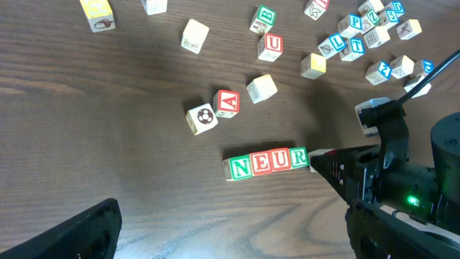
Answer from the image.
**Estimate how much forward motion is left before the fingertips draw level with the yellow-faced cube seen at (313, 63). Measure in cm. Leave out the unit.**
32.4

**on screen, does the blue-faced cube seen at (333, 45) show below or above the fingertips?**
above

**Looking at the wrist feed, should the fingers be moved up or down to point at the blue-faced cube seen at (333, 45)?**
up

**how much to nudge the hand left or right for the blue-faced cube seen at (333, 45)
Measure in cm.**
18.0 to the right

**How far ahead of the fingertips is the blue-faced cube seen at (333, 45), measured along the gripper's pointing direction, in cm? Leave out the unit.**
36.6

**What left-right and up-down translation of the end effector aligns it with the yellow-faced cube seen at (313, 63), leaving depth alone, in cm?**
13.5 to the right / 0.1 up

